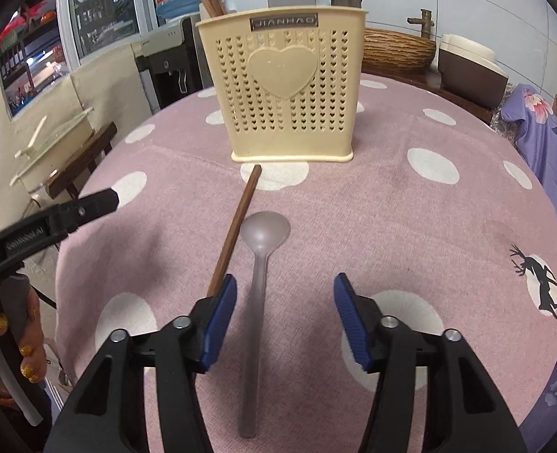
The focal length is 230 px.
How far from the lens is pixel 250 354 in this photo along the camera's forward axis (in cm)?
11.7

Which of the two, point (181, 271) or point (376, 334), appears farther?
point (181, 271)

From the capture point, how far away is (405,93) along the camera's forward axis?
0.378 meters

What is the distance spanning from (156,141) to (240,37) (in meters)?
0.248

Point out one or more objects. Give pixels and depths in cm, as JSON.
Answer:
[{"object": "translucent spoon", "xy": [260, 277], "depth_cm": 15.0}, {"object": "polka-dot tablecloth", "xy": [395, 211], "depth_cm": 17.4}, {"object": "cream utensil holder", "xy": [284, 89], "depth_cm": 17.0}]

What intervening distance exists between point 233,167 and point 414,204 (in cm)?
18.2

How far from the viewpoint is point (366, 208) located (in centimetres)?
17.9

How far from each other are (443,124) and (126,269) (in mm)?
472

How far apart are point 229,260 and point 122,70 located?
1.029 metres

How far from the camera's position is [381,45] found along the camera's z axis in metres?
0.461

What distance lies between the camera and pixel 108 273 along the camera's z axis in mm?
161

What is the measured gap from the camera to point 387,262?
0.146 m

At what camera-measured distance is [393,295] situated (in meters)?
0.130

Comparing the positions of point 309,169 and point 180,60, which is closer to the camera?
point 309,169

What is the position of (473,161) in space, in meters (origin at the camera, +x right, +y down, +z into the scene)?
(0.262, -0.085, 0.213)

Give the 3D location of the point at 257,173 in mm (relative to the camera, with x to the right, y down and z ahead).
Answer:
(-21, -51, 216)

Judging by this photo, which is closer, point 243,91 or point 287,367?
point 287,367

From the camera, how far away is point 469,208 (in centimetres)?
16.6
